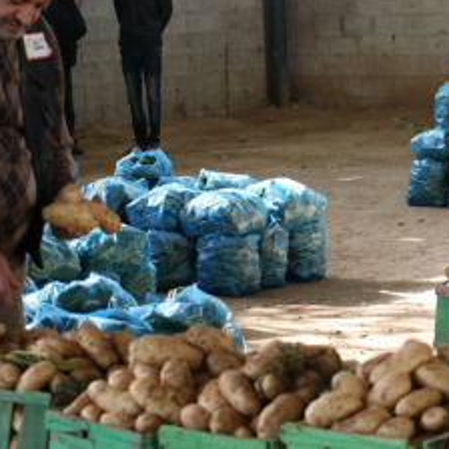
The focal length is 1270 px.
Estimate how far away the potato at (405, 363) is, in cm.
295.7
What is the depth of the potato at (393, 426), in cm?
269.3
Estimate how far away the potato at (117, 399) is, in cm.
302.5
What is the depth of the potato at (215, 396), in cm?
294.9
